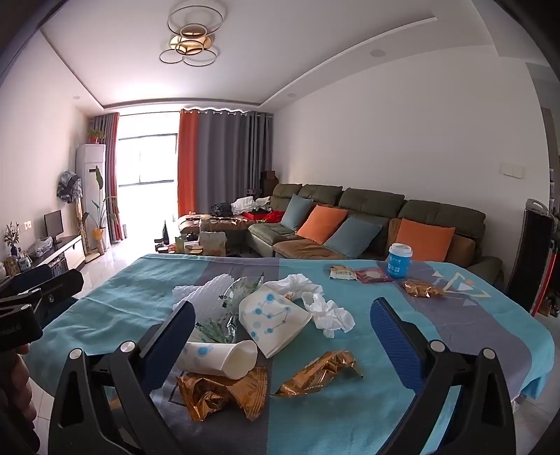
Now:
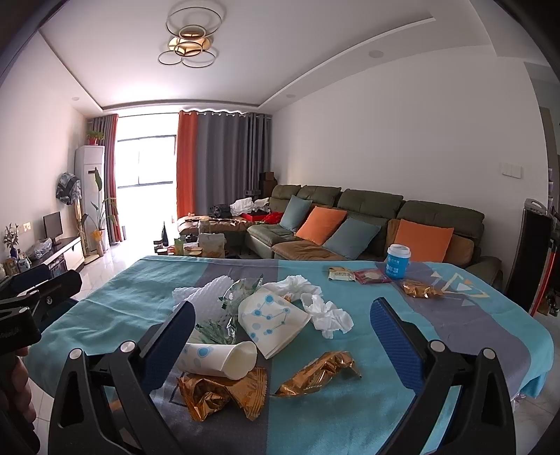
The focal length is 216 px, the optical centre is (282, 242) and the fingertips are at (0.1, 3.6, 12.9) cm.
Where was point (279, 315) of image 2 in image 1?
[279, 314]
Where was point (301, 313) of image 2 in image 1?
[302, 312]
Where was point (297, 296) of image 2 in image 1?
[298, 295]
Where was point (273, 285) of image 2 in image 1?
[274, 283]
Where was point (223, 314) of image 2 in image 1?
[223, 313]
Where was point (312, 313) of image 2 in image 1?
[313, 312]
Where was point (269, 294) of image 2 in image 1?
[270, 292]
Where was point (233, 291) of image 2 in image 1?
[234, 289]
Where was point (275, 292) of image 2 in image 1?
[276, 291]
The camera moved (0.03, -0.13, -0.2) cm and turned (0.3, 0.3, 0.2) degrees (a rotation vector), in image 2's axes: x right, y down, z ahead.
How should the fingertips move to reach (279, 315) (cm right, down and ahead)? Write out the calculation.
In image 1: (279, 314)
Lens distortion: small
Corrected for the turn = (279, 314) rotated by (-0.3, -0.3, -0.2) degrees = (278, 315)
Disparity in x = 278 - 279 = -1 px, too small to triangulate
Estimated depth ~ 26.9 cm
Right of the camera ~ -0.4 cm
Down from the camera ~ 9.4 cm
Offset = (right, down, depth) - fingertips = (-0.4, 9.4, 26.9) - (0.1, 3.6, 12.9) = (-0.5, 5.8, 14.0) cm
Between the fingers? no
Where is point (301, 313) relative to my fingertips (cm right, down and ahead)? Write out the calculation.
In image 1: (302, 312)
Lens distortion: small
Corrected for the turn = (302, 312) rotated by (-0.3, -0.3, -0.2) degrees = (301, 313)
Disparity in x = 301 - 301 = 0 px, too small to triangulate
Estimated depth ~ 28.0 cm
Right of the camera ~ 2.6 cm
Down from the camera ~ 9.6 cm
Offset = (right, down, depth) - fingertips = (2.6, 9.6, 28.0) - (0.1, 3.6, 12.9) = (2.5, 6.0, 15.1) cm
Between the fingers? no
